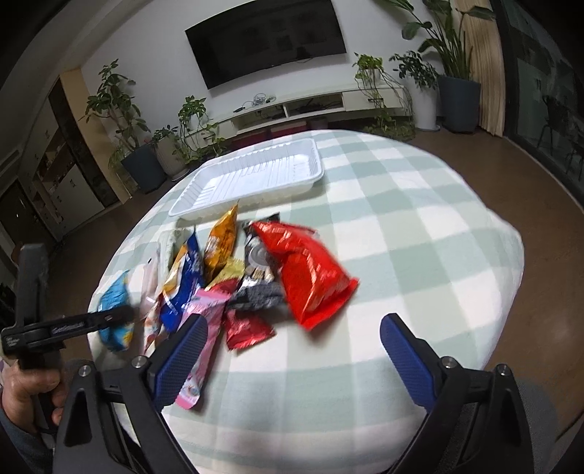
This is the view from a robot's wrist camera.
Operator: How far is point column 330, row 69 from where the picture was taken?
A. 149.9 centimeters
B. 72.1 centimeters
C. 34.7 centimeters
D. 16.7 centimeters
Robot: A. 149.9 centimeters
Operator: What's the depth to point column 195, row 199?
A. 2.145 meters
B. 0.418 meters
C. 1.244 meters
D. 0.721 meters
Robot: B. 0.418 meters
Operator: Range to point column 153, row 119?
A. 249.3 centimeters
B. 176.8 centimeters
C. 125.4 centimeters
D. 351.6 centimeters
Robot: B. 176.8 centimeters
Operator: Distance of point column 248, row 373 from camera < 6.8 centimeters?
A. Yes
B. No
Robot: B. No
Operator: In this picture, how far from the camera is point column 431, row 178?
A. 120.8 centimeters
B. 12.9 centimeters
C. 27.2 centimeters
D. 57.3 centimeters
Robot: C. 27.2 centimeters
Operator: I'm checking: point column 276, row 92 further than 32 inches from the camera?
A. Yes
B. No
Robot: A. Yes
